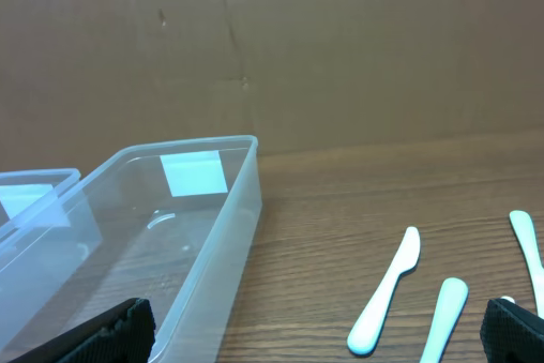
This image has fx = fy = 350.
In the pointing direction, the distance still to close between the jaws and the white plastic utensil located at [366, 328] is 0.14 m.
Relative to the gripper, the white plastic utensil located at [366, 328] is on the right.
